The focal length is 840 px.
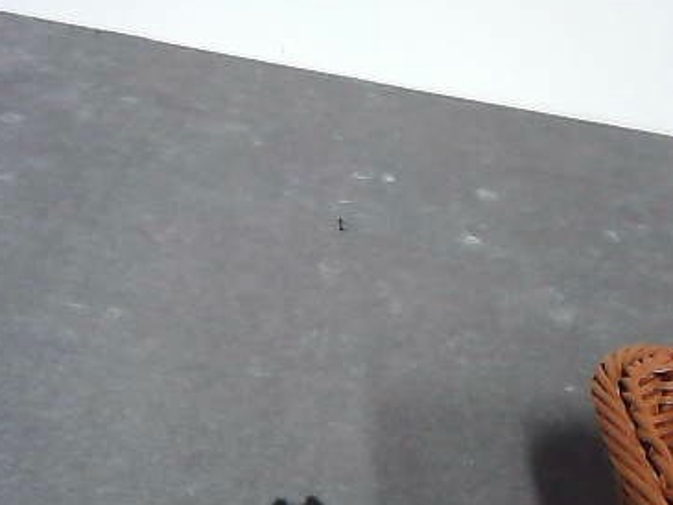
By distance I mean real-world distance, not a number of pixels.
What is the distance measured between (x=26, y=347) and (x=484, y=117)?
47.8 centimetres

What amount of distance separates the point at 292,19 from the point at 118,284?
15.76 inches

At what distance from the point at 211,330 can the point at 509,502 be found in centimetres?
14.7

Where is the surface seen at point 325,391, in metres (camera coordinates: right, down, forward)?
(-0.005, 0.059, 0.349)

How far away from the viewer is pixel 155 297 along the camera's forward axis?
1.269 ft

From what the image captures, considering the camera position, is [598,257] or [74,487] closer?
[74,487]

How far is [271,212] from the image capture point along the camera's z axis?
487 mm

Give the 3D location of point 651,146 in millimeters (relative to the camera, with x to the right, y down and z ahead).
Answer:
(266, -88, 729)

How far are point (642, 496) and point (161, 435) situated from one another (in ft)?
0.55

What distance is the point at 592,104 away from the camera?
0.76 m

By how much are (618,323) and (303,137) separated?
0.850 feet

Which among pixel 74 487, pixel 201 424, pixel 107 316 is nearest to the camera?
pixel 74 487

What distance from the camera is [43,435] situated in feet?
0.96

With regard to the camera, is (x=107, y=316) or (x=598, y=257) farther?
(x=598, y=257)

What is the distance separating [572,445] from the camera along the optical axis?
34.9cm

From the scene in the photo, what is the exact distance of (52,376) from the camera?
12.71 inches

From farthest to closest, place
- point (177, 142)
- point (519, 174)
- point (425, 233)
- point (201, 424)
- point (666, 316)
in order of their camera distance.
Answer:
point (519, 174) → point (177, 142) → point (425, 233) → point (666, 316) → point (201, 424)

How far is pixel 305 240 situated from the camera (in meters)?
0.46

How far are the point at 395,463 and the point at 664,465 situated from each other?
109mm

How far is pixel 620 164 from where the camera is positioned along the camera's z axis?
0.67 meters

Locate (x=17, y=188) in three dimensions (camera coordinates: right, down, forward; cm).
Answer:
(-17.2, -3.4, 45.1)

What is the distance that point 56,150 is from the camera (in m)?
0.50
